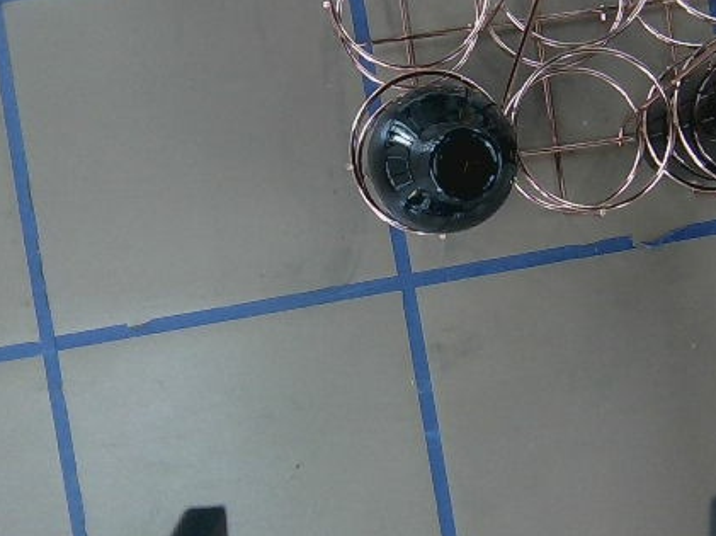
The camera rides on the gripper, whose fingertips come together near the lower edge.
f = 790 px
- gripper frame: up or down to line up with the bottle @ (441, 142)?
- up
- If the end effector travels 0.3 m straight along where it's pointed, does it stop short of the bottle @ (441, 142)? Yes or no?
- no
